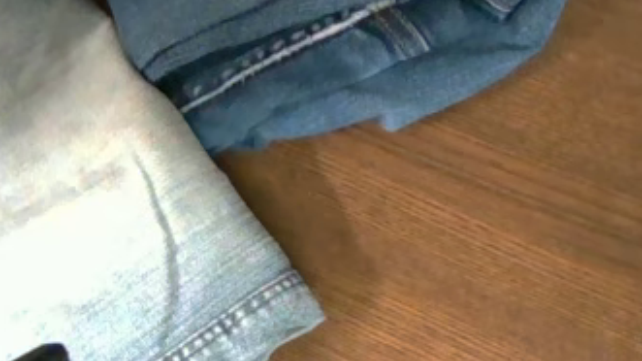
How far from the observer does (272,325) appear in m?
0.245

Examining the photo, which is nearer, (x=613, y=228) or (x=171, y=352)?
(x=171, y=352)

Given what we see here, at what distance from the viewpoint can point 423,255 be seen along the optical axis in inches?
10.91

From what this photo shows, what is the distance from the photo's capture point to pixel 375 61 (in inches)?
10.65

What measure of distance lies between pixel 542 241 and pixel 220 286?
139 mm

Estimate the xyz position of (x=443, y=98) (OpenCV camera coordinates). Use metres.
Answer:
(0.055, -0.037, 0.279)

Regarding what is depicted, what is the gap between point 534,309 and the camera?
265mm

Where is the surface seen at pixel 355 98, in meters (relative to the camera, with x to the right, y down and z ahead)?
(0.016, -0.036, 0.276)

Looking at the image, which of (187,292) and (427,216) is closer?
(187,292)

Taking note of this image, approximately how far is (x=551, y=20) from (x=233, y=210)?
16.1 centimetres

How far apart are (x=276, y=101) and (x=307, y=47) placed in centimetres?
2.7

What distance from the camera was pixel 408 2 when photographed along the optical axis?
266 millimetres

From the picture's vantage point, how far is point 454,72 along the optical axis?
0.276 m

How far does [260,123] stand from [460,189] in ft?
0.309

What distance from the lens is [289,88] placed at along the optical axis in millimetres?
269

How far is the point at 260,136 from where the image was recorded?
288 millimetres

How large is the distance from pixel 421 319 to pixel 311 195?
0.243ft

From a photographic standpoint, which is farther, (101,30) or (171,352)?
(101,30)

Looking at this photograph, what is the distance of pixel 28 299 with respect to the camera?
25.2 cm

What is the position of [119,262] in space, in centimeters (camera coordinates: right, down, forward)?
(-7.6, 3.1, 25.0)

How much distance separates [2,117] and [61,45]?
38mm
